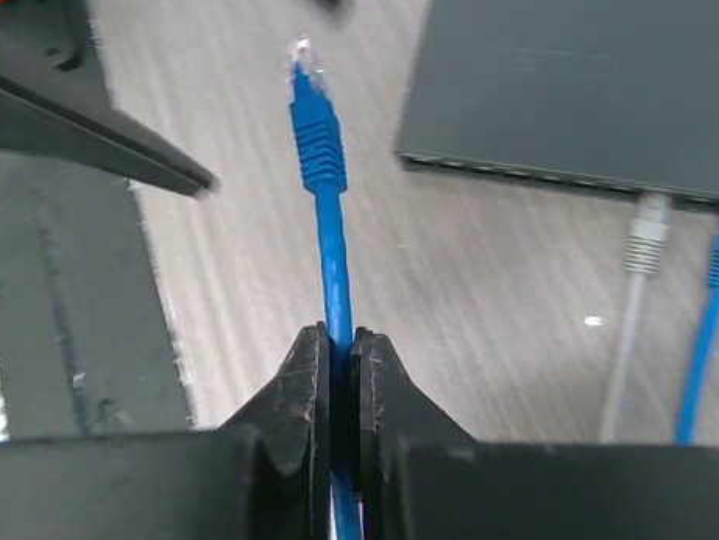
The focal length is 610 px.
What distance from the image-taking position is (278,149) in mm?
318

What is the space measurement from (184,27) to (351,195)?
0.150 m

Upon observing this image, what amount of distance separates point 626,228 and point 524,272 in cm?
4.7

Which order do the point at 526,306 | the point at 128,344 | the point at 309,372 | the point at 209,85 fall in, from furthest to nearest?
the point at 209,85, the point at 128,344, the point at 526,306, the point at 309,372

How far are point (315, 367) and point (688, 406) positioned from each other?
0.614 ft

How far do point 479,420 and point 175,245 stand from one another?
0.178 meters

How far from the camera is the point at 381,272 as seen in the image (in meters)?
0.290

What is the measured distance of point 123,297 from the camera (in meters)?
0.322

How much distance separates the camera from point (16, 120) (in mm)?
107

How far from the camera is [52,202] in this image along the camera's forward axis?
347mm

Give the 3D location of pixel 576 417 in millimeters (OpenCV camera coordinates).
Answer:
(91, 62, 254)

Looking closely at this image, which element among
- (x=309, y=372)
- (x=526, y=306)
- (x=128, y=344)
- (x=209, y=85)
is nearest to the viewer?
(x=309, y=372)

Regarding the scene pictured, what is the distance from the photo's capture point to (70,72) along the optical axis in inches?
14.41

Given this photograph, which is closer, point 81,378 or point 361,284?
point 361,284

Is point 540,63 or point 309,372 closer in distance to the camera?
point 309,372

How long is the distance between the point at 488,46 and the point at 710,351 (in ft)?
0.528

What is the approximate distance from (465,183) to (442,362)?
8.5 cm

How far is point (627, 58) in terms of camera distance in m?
0.257

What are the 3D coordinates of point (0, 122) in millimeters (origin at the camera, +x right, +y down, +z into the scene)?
(-62, -26, 106)

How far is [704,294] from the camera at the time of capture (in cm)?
25.2

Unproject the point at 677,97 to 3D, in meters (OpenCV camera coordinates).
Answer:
(0.131, -0.071, 0.248)

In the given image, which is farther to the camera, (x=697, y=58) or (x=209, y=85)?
(x=209, y=85)

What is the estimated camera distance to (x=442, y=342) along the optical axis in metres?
0.275
